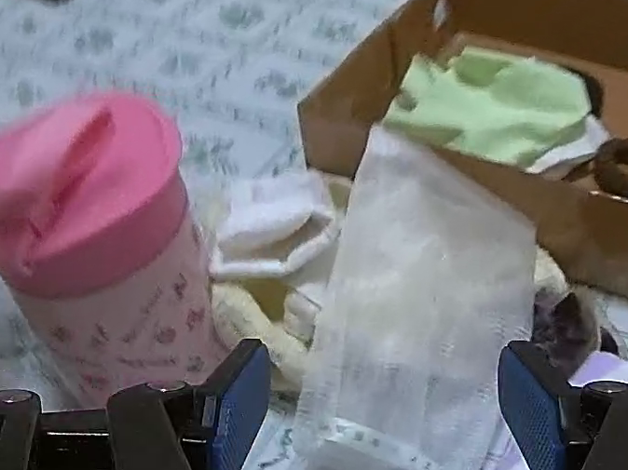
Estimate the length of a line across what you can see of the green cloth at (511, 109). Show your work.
Physical size ~ 11.6 cm
Edges: (403, 79), (586, 130)
Size in the image = sqrt((586 - 403)**2 + (130 - 79)**2) = 190 px
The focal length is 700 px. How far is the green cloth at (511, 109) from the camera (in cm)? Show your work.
Distance from the camera = focal length * physical size / size in the image = 700 * 11.6 / 190 = 42.7 cm
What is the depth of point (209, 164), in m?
0.437
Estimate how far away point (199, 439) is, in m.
0.089
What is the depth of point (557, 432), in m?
0.090
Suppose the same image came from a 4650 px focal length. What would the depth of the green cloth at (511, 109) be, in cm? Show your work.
Distance from the camera = focal length * physical size / size in the image = 4650 * 11.6 / 190 = 283.9 cm
